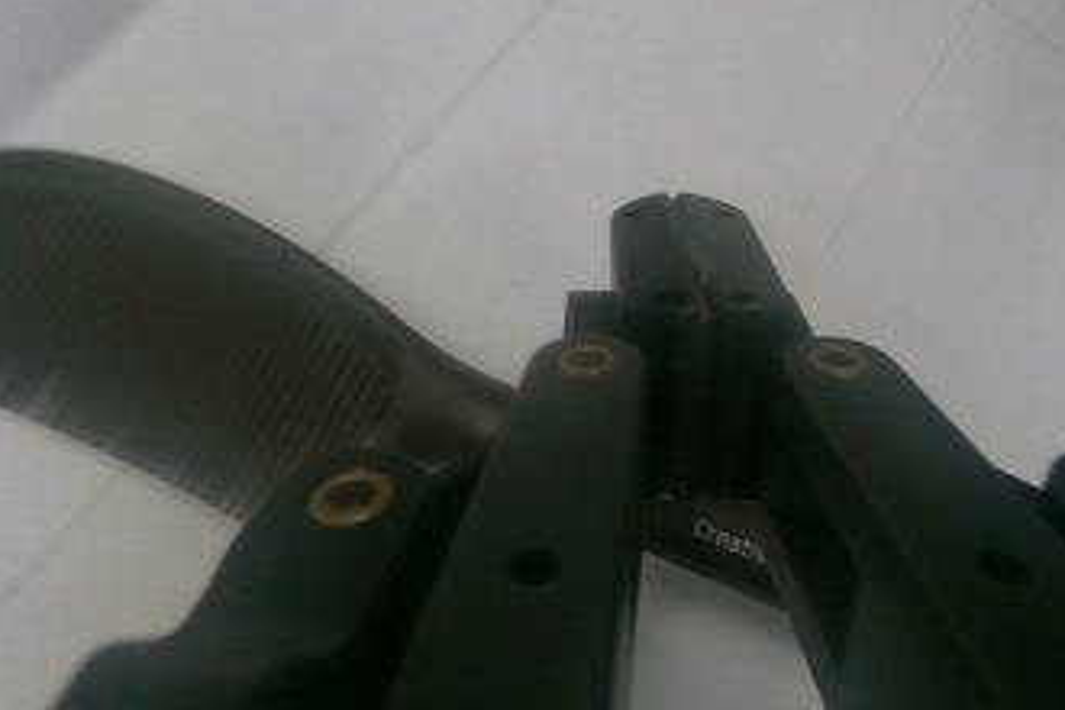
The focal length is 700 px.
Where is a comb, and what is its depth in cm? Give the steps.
Position in the image: (185, 324)
Endpoints: (143, 471), (255, 227)
Apparent size = √((255 - 143)² + (471 - 227)²) = 268 px
Physical size ≈ 5.1 cm
Distance = focal length × physical size / apparent size = 700 × 5.1 / 268 = 13.3 cm
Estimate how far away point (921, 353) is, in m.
0.168
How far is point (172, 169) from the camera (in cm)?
14.8
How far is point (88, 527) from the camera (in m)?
0.129
